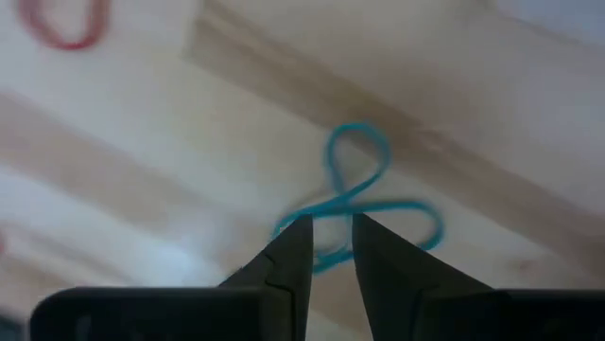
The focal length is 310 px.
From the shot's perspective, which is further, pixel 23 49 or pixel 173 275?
pixel 173 275

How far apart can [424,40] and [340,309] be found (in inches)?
5.05

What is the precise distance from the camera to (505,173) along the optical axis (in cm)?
11.4

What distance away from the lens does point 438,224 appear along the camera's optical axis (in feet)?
0.42

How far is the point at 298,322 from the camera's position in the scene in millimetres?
68

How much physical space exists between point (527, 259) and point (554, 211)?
0.079 ft

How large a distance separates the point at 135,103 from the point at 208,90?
1.25 inches

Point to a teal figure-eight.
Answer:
[376,207]

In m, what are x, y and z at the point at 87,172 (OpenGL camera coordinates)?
(-0.099, 0.000, -0.140)

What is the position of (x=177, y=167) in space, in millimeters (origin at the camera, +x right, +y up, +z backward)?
(-54, 2, -132)

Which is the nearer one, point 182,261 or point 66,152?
point 66,152

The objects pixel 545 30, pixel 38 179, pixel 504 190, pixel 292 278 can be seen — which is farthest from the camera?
pixel 38 179

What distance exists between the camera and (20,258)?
0.566 feet

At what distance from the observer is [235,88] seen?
0.11 meters

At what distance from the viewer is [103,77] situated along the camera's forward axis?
0.387 ft

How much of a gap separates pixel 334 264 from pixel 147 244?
0.09 metres

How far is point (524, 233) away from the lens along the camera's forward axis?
0.12m

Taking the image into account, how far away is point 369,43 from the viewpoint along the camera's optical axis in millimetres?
100
